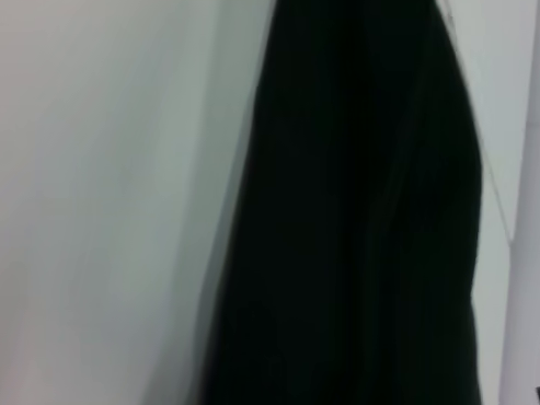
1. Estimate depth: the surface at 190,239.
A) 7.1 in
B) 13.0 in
A
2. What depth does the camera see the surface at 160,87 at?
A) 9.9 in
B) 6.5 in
B
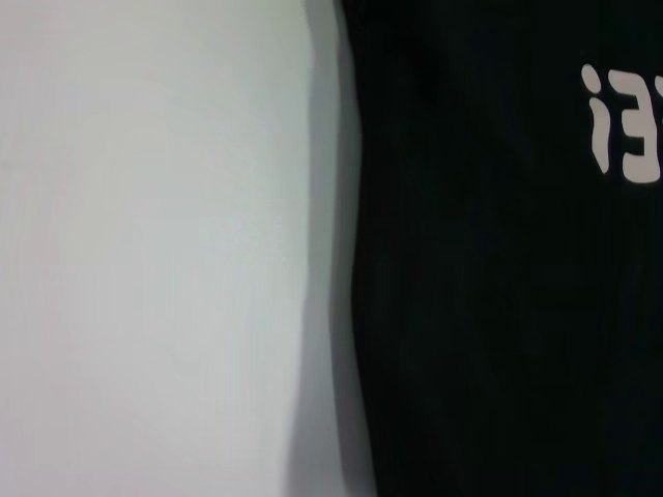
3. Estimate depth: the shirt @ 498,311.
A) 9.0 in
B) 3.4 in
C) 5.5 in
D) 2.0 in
A
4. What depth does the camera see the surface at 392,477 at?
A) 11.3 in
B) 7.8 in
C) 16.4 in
B
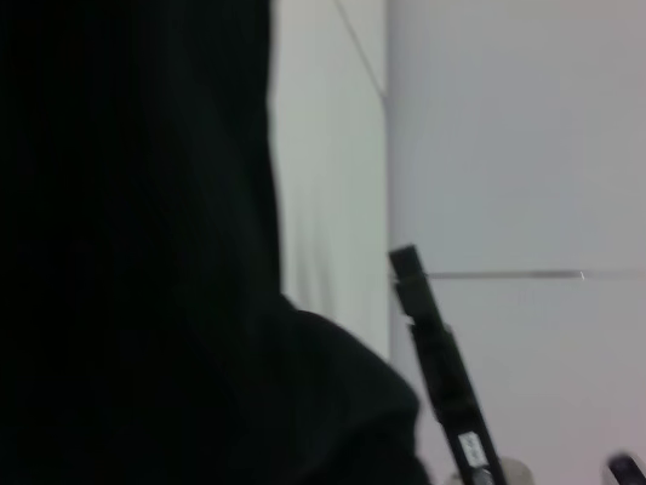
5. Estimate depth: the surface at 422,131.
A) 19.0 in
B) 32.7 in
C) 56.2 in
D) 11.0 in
B
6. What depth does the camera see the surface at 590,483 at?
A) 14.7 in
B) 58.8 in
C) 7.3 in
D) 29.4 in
D
